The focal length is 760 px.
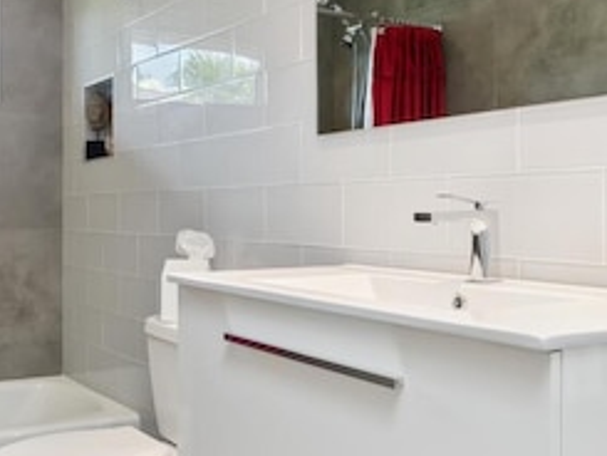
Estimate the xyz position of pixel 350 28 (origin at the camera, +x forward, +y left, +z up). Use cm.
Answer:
(179, -9, 46)

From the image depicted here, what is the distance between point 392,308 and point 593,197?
1.70ft

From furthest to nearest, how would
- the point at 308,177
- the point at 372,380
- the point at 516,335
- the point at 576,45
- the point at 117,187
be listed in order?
the point at 117,187
the point at 308,177
the point at 576,45
the point at 372,380
the point at 516,335

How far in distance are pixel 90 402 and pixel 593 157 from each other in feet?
6.74

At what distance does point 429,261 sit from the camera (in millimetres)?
1628

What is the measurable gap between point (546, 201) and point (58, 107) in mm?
2304

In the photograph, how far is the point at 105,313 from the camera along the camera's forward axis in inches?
112

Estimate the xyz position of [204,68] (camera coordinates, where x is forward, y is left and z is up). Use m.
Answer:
(2.26, 0.31, 0.48)

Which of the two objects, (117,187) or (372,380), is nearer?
(372,380)

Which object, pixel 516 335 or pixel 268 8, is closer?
pixel 516 335

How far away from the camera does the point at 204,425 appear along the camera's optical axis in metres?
1.42

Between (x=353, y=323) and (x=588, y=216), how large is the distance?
1.67ft

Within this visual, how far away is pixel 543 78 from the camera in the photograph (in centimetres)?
145

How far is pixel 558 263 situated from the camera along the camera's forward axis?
143 centimetres

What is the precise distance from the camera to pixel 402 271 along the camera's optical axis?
165cm

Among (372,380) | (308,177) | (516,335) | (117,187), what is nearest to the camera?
(516,335)

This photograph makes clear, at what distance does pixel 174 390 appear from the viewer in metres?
2.08

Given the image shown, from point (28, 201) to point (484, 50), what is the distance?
2.17m

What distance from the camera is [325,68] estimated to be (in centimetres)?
184

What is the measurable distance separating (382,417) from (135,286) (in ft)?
5.68

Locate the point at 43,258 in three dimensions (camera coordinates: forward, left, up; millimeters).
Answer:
(3116, 1127, -137)

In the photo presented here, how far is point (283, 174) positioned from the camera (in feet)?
6.51
